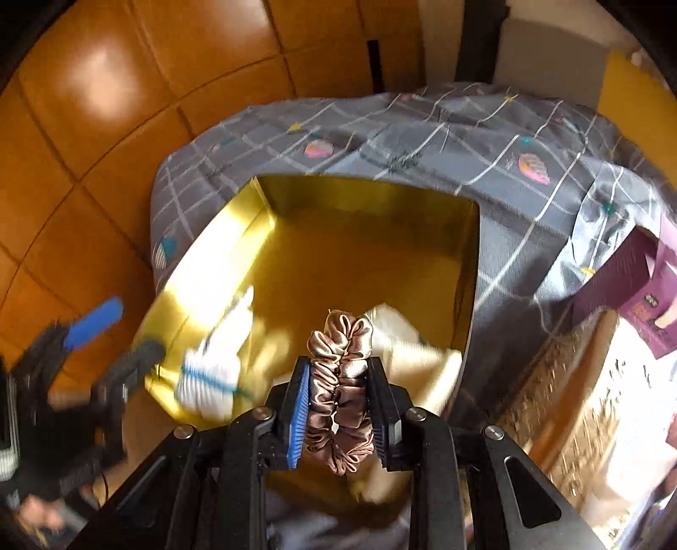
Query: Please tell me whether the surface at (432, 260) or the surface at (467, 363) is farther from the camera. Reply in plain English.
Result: The farther one is the surface at (432, 260).
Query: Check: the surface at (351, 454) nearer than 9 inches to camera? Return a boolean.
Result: True
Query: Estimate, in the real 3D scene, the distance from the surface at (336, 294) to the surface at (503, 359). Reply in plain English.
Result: 6.4 inches
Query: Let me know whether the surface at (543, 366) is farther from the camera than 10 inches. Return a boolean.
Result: False
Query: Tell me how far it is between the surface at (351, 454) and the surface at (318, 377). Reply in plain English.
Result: Just about 1.6 inches.
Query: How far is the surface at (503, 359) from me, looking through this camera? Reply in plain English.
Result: I'd say 7.1 inches.
